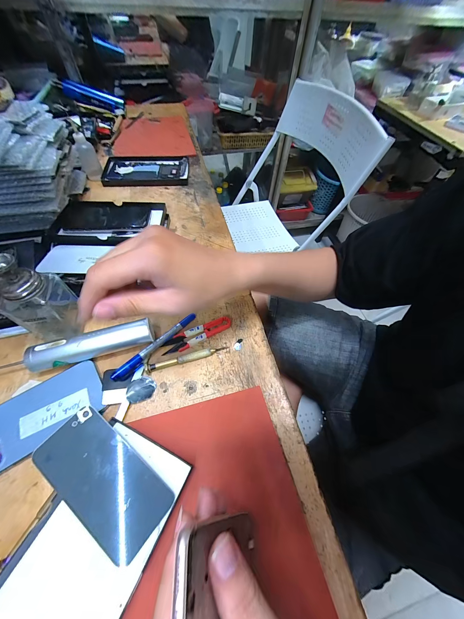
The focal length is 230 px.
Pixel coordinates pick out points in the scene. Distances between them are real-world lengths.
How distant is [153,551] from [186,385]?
0.482ft

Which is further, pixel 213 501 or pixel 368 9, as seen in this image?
pixel 368 9

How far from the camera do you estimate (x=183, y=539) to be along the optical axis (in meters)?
0.113

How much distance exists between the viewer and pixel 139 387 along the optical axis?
280 mm

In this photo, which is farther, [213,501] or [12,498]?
[12,498]

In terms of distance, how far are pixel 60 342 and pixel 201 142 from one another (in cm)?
107.6

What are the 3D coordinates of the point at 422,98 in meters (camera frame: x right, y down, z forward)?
(0.708, -0.784, 0.851)

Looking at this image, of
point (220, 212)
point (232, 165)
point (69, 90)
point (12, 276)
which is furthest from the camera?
point (232, 165)

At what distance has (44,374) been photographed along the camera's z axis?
0.288 meters

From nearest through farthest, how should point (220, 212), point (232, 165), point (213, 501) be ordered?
point (213, 501), point (220, 212), point (232, 165)

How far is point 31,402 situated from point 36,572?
151 mm

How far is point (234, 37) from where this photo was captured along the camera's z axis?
1.334 metres

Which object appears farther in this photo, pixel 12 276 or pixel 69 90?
pixel 69 90

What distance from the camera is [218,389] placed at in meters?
0.288

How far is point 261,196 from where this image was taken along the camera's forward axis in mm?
1412

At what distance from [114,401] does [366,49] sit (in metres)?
1.879

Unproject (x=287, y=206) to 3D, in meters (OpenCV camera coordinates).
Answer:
(0.331, -0.618, 1.377)

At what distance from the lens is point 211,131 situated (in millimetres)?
974

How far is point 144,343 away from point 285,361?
28.0 cm

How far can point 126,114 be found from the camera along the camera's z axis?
0.765m

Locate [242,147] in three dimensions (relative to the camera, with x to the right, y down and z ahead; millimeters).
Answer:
(48, -763, 1078)

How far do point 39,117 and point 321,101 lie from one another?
70.8cm

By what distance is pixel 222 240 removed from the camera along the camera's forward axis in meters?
0.434
